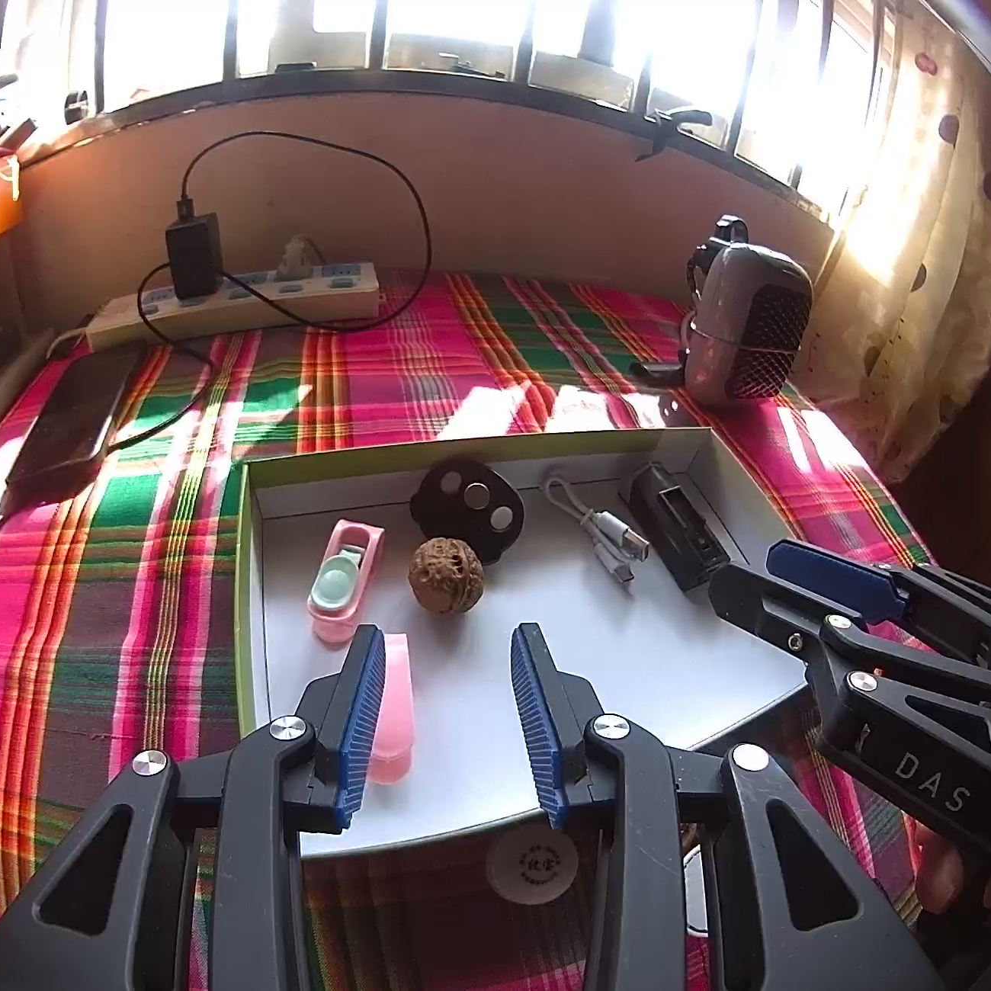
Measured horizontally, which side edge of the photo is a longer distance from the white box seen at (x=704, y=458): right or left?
left
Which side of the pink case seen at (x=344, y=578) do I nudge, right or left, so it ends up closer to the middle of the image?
left
